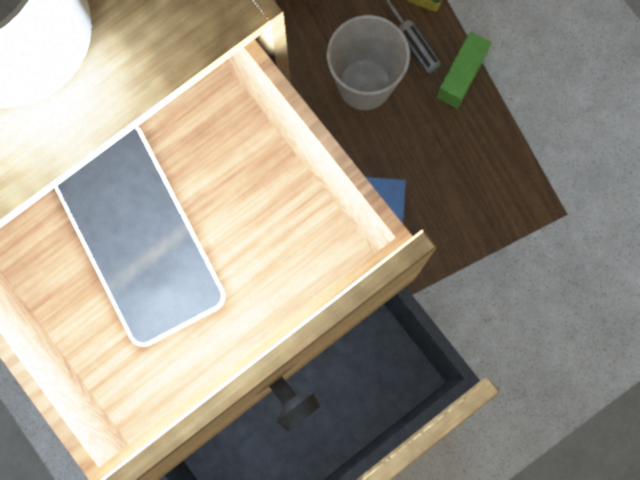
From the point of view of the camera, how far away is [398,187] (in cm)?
118.2

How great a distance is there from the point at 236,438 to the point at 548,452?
1314 mm

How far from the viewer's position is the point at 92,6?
568 millimetres

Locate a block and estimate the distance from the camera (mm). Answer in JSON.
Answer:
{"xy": [464, 69], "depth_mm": 1195}

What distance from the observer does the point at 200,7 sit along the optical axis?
0.567 metres

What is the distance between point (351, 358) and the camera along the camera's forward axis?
854 mm

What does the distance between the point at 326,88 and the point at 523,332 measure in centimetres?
36.3

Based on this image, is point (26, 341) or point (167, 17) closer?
point (167, 17)

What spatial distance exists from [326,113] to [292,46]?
91 millimetres

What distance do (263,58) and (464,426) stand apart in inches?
26.70

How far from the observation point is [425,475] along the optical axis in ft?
3.822

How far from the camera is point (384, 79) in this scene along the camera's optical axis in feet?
4.036

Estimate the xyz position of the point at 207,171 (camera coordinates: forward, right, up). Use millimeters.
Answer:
(714, -77, 47)

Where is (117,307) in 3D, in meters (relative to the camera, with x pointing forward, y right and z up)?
(0.692, -0.134, -0.045)

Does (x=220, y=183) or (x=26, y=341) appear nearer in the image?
(x=26, y=341)

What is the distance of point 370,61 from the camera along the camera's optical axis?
1.234m

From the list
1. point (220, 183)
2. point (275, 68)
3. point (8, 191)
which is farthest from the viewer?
point (220, 183)

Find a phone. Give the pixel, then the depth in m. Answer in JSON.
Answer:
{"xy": [140, 241], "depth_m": 0.699}

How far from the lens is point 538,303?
119.4 centimetres
